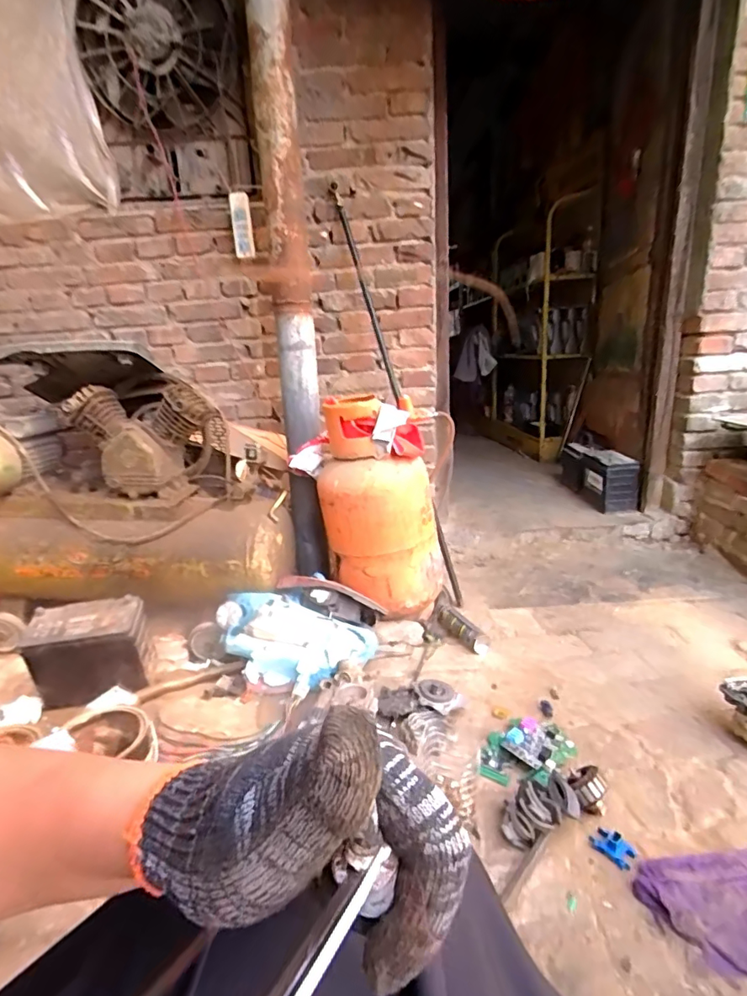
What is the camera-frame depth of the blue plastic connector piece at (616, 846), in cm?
75.9
